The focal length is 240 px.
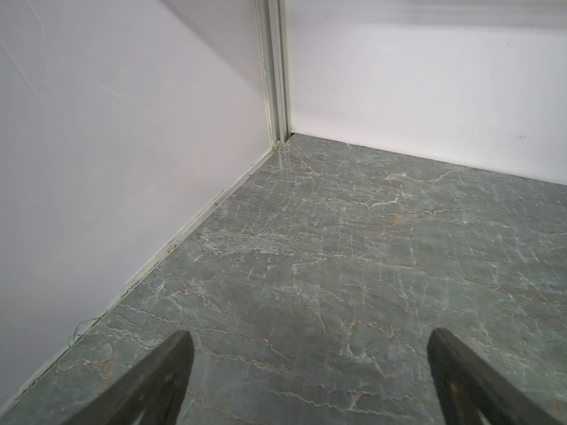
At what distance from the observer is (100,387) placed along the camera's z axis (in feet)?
0.636

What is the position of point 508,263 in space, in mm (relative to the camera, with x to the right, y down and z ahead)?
(232, 50, 225)

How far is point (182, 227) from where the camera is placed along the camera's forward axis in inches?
13.49

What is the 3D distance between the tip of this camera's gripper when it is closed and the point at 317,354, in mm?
113

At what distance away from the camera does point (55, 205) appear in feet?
0.737

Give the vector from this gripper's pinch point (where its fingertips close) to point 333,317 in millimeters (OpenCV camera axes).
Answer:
(37, 37, 115)

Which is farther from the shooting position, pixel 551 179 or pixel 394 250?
pixel 551 179

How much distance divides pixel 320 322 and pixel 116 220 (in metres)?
0.234

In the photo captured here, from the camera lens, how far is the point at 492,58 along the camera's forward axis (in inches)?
11.56

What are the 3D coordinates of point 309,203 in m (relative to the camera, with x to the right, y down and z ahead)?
(0.037, -0.012, 0.321)

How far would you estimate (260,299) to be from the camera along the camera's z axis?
0.755ft

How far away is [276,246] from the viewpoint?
0.274m

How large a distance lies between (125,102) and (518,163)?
1.768ft

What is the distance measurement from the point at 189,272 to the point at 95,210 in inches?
4.17

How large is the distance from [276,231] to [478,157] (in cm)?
35.6

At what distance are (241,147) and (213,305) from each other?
0.267 m

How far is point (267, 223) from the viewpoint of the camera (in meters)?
0.302

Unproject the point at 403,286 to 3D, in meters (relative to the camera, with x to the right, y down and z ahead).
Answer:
(0.116, 0.067, 0.222)

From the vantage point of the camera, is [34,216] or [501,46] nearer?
[34,216]

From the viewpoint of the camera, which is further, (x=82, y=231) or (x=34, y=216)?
(x=82, y=231)

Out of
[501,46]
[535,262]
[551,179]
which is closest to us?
[535,262]

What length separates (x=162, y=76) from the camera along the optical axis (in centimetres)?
27.7

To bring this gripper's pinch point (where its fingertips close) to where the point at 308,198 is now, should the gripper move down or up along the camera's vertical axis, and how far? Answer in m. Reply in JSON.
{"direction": "up", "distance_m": 0.068}

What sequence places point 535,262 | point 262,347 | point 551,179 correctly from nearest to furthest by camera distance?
point 262,347 < point 535,262 < point 551,179

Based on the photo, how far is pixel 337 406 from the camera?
0.165 metres

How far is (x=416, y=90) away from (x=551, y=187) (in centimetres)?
22.9

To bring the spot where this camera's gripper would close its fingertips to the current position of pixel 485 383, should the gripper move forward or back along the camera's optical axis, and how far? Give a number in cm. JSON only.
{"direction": "back", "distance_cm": 3.3}
